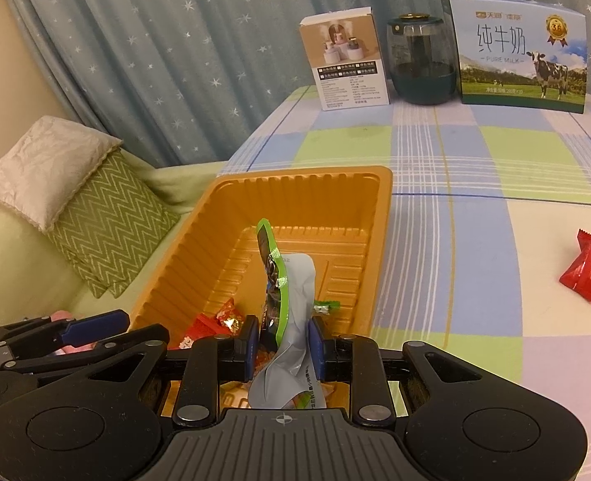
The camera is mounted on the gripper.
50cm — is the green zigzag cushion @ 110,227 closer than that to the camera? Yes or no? no
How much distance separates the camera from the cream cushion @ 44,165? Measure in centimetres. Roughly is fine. approx. 72cm
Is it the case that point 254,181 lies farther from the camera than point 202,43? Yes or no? no
